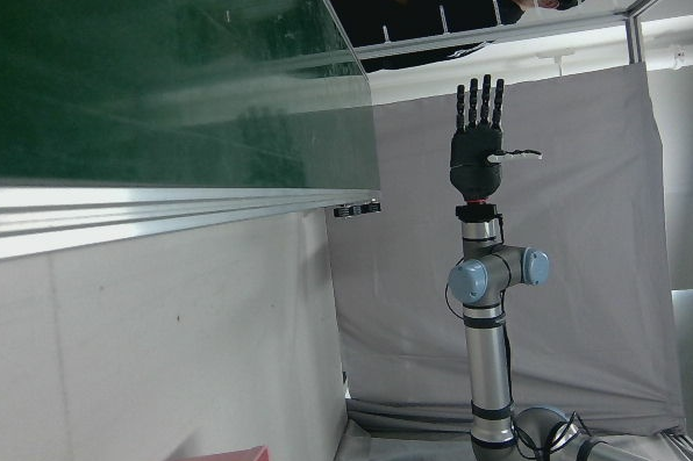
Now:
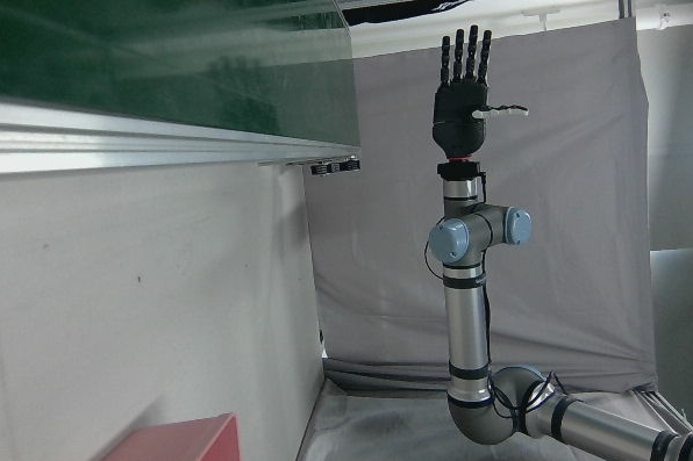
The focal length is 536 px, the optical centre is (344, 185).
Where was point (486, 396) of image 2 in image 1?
[509, 437]
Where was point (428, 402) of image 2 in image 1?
[452, 444]
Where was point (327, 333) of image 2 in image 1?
[350, 373]
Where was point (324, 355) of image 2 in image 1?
[348, 396]
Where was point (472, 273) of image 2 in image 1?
[492, 313]
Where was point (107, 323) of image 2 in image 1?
[151, 359]
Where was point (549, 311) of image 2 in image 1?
[571, 351]
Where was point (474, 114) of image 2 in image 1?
[490, 158]
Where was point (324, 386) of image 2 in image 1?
[348, 427]
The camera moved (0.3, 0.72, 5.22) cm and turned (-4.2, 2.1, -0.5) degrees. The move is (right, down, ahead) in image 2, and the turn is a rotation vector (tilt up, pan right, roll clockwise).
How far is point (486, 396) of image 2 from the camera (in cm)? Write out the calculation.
In image 1: (509, 437)
Lens distortion: small
Without the rotation = (509, 437) rotated by (4.2, -2.1, 0.5) degrees = (481, 390)
Parallax in y = 390 − 396 = -6 px, too small to triangulate
Depth by eye ≈ 105.3 cm
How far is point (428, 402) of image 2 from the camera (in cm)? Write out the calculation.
In image 1: (452, 444)
Lens distortion: small
Without the rotation = (452, 444) rotated by (4.2, -2.1, 0.5) degrees = (427, 396)
Parallax in y = 396 − 402 = -6 px, too small to triangulate
Depth by eye ≈ 147.7 cm
